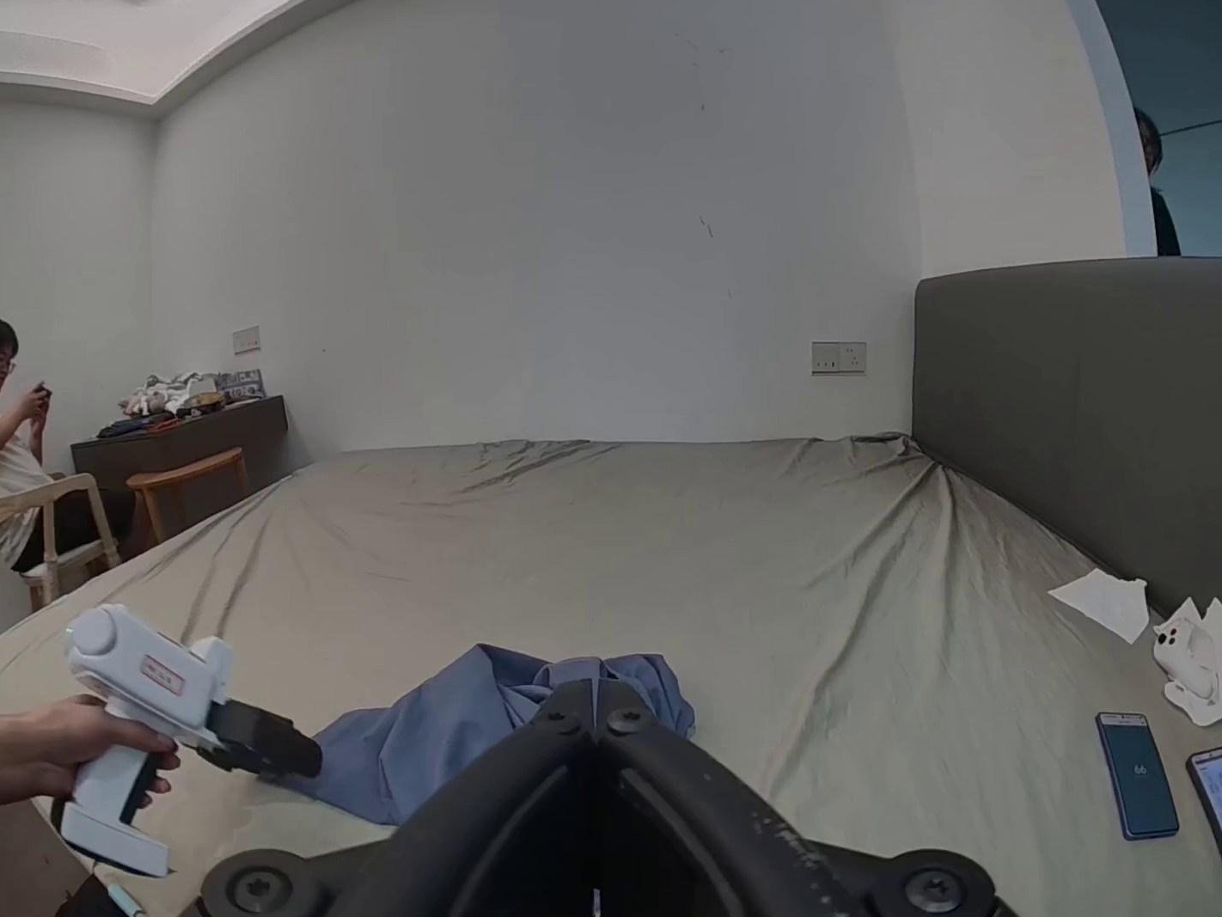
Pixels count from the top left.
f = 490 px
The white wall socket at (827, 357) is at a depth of 1.349 m.
